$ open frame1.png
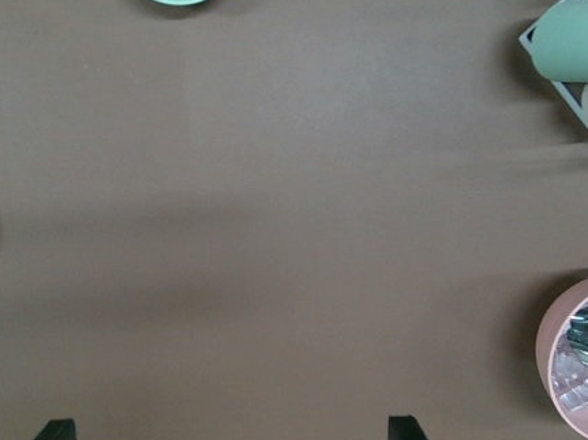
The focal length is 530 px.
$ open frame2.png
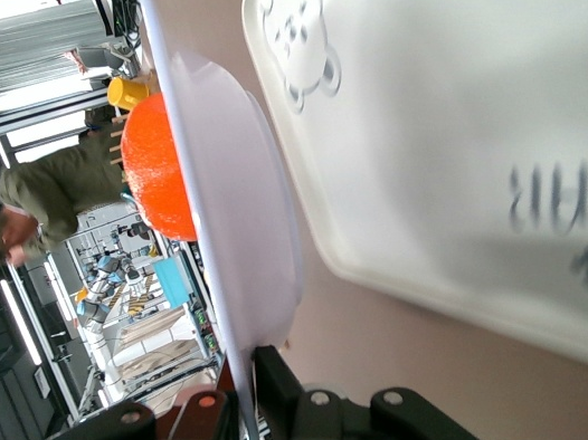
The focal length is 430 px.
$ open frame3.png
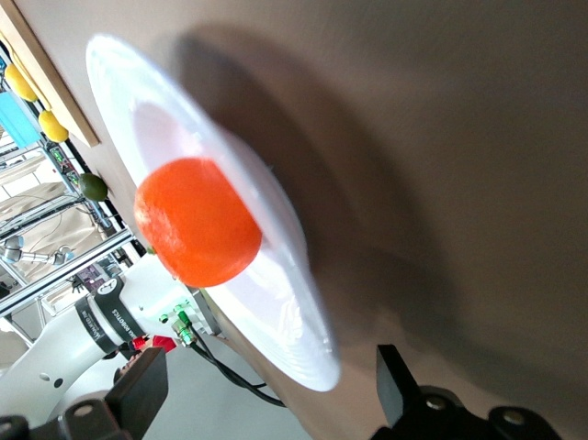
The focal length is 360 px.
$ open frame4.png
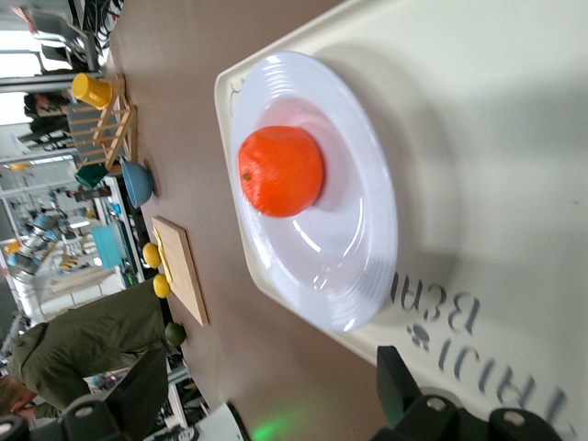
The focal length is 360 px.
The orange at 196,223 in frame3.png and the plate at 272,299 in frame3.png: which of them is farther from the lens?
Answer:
The plate is farther.
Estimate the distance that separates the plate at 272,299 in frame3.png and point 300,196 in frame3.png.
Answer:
roughly 0.086 m
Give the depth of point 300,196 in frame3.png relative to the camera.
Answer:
Roughly 0.170 m from the viewpoint.
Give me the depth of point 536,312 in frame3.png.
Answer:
Maybe 0.102 m.
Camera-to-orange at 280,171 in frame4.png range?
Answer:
It's 0.271 m away.
